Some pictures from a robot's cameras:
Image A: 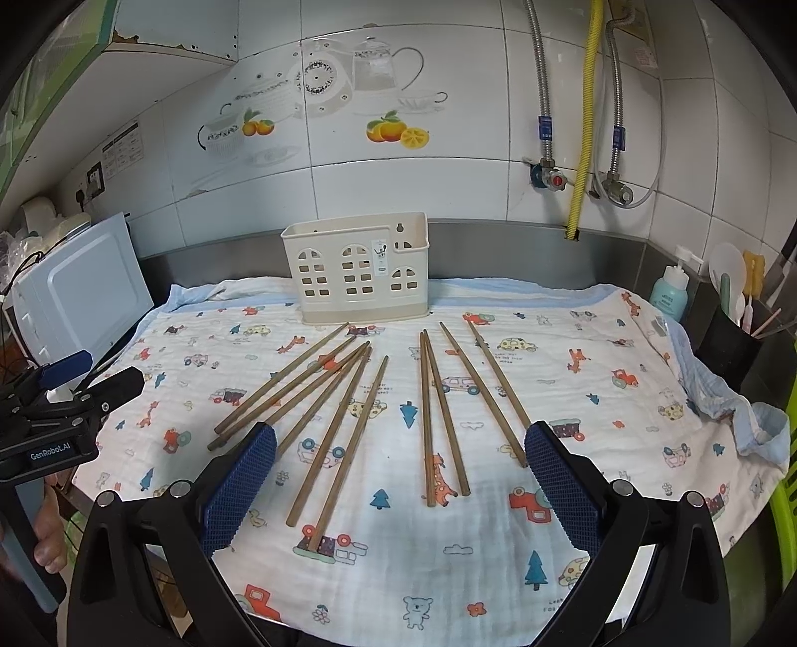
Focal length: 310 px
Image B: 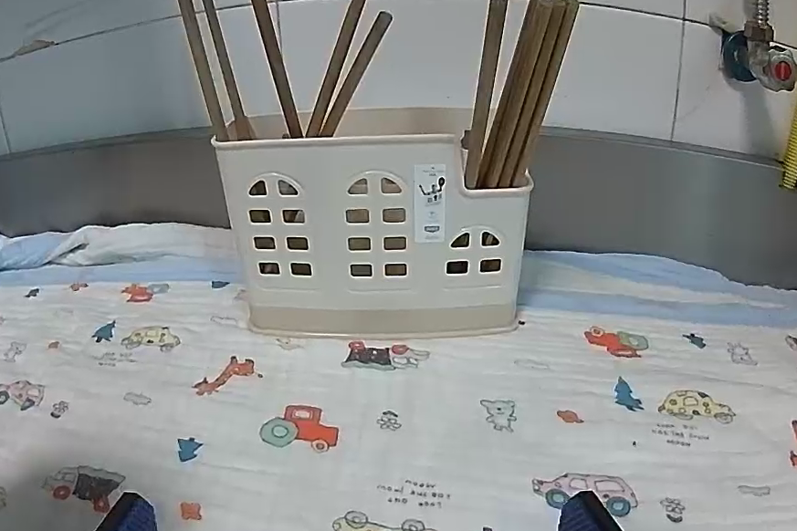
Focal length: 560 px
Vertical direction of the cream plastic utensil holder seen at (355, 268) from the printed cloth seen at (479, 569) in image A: up
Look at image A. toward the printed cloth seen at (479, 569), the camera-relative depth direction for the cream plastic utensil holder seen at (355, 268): closer
